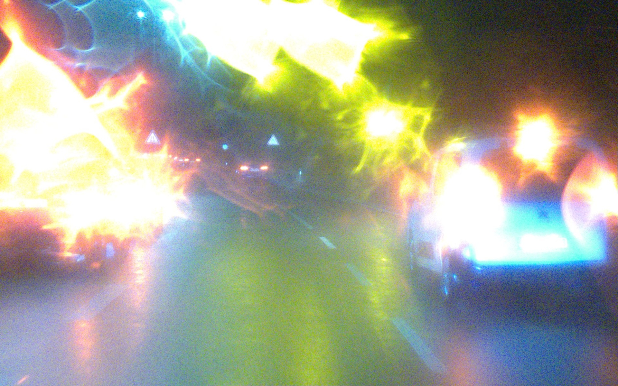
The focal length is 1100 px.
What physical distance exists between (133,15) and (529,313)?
20813mm

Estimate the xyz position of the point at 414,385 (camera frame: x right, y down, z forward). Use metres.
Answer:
(0.76, 1.39, 7.87)

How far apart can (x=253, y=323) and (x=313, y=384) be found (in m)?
3.04

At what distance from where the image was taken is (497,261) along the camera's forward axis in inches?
431

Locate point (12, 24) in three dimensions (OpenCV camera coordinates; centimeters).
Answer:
(-771, -427, 2882)

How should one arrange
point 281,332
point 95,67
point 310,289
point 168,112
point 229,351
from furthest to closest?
1. point 168,112
2. point 95,67
3. point 310,289
4. point 281,332
5. point 229,351

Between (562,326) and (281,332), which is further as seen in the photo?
(562,326)

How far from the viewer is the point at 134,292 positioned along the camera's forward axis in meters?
13.1

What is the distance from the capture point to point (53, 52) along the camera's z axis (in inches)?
1156

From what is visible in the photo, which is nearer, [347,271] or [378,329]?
[378,329]

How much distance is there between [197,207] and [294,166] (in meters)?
19.7

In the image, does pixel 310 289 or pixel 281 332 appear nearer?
pixel 281 332

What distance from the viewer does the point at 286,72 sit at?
7700 centimetres

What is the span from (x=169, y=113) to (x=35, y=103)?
2910 cm

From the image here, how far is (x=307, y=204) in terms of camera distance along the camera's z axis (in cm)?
7756

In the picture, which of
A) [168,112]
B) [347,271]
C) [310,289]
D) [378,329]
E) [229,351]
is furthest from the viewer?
[168,112]

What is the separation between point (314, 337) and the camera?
9.91 meters

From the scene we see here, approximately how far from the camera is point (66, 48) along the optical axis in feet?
96.6

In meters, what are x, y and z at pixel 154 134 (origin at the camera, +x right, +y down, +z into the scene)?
(-8.07, -2.87, 58.30)

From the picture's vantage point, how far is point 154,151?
5836cm

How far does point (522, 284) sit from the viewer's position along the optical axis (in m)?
10.9

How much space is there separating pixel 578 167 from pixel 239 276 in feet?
18.7

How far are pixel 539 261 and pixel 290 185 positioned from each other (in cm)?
6659
